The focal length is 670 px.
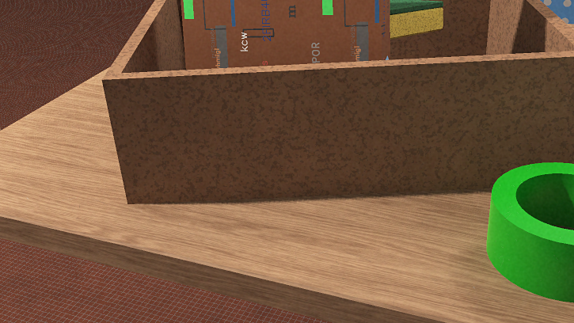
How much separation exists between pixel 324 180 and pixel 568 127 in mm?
210

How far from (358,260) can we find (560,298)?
0.145m

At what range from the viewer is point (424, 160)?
1.891ft

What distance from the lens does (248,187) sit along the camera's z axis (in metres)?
0.592

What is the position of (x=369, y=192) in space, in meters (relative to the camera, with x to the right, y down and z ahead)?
(0.073, 0.028, 0.593)

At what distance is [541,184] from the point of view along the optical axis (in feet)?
1.699

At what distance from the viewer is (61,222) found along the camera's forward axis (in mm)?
584

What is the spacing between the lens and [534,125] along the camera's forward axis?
558mm

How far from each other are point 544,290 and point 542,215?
0.088m

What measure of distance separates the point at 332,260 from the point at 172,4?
40.6 cm

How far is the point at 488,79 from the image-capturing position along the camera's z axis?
0.539 m

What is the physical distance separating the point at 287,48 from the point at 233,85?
86mm

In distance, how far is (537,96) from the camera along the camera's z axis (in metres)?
0.546

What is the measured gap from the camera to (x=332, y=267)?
1.665 feet

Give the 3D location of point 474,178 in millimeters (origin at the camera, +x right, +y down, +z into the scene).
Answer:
(164, 15, 584)

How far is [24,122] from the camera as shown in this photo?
77.0 centimetres

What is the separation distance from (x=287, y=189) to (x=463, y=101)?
16.9cm

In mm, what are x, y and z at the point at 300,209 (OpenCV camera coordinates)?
(12, 41, 579)
